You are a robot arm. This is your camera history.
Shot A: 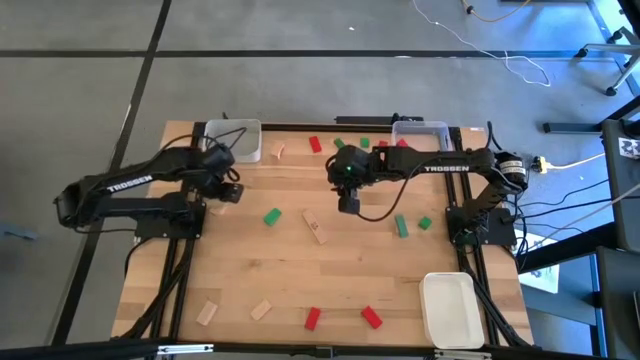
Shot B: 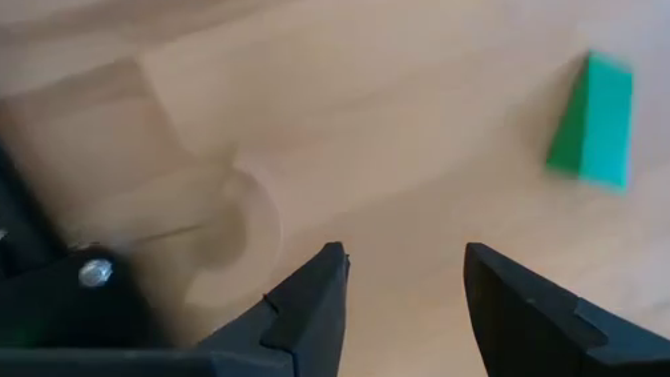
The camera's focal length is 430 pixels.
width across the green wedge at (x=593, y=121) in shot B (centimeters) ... 3
